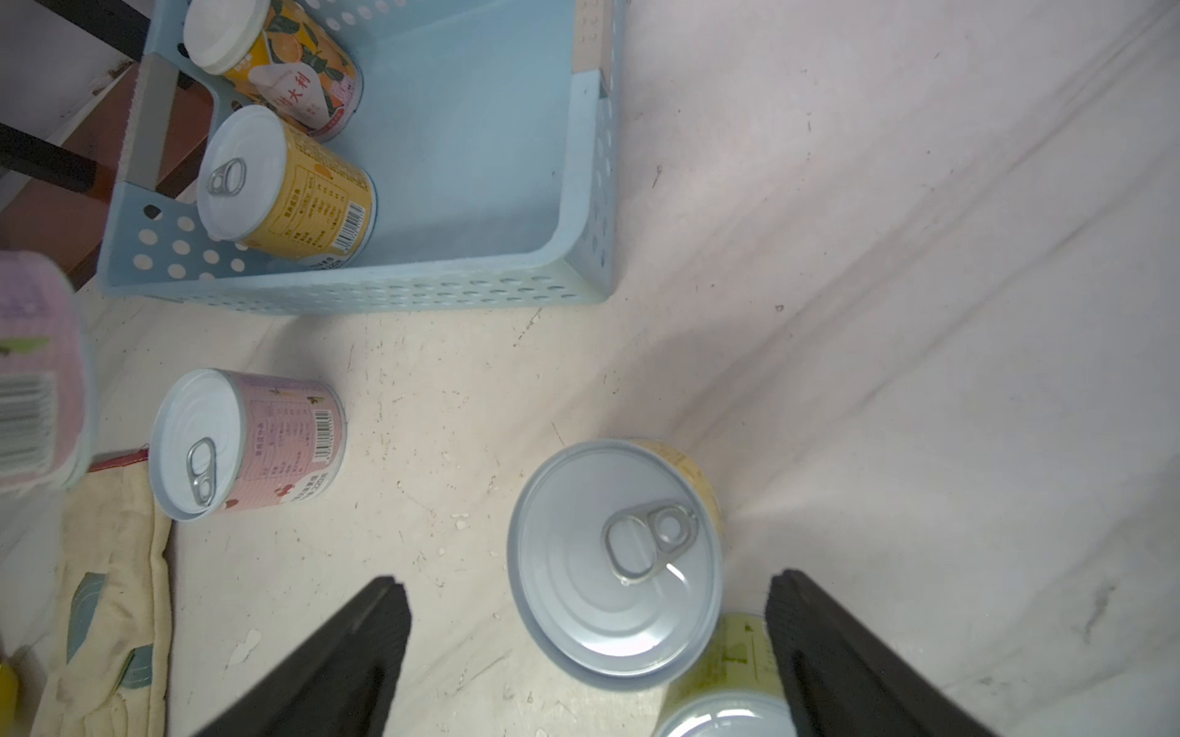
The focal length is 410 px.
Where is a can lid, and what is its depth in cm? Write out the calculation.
Location: (612, 535)
Endpoints: (508, 565), (721, 565)
Apparent size = 721 - 508 = 213 px
Actual size: about 7.5 cm
Depth = focal length * actual size / apparent size = 410 * 7.5 / 213 = 14.4 cm
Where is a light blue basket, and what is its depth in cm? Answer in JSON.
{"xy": [481, 134], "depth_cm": 26.3}
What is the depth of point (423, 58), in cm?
29.0
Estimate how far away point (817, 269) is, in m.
0.19
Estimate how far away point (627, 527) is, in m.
0.14
